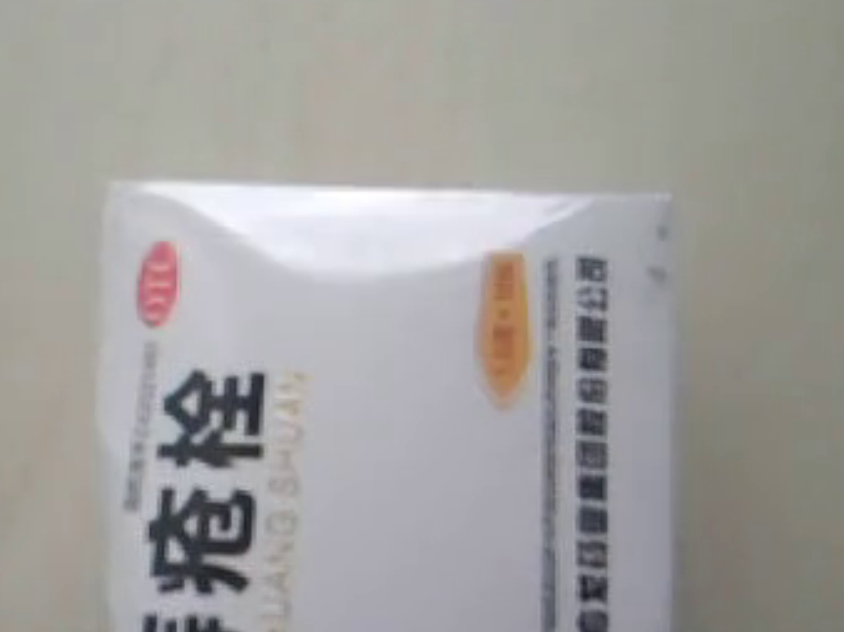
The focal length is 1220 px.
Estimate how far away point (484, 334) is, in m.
0.108
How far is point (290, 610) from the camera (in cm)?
10.3
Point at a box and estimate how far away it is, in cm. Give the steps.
Position in the image: (384, 404)
Edge pixels: (113, 620), (668, 620)
Span in the image = 668 - 113 = 555 px
Physical span ≈ 4.7 cm
Distance from the camera = focal length * physical span / span in the image = 1220 * 4.7 / 555 = 10.3 cm
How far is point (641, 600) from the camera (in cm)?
10.3
